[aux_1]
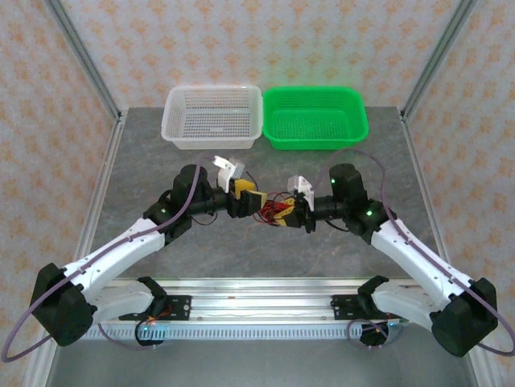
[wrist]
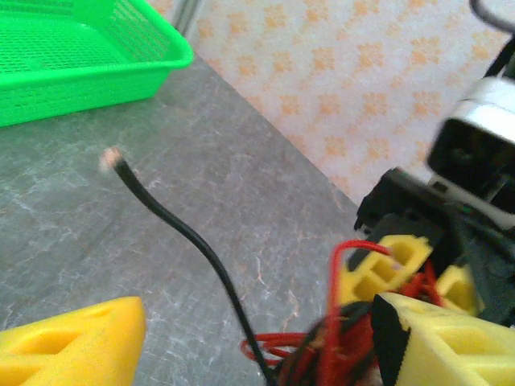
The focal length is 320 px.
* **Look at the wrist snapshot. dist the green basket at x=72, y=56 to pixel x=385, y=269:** 22 inches
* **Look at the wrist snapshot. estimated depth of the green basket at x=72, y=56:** 19 inches
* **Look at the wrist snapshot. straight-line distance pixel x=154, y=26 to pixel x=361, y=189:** 21 inches
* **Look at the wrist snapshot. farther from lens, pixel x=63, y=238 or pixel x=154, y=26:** Pixel x=154, y=26
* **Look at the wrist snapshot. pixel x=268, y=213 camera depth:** 20 inches
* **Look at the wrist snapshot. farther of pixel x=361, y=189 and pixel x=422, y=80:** Pixel x=361, y=189
